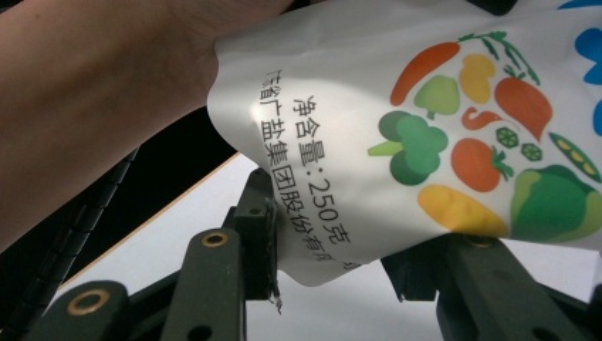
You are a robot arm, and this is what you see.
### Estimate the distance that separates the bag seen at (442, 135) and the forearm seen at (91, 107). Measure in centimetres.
13.1

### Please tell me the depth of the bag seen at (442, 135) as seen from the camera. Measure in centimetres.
7.1

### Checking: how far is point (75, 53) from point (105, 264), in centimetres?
30.3

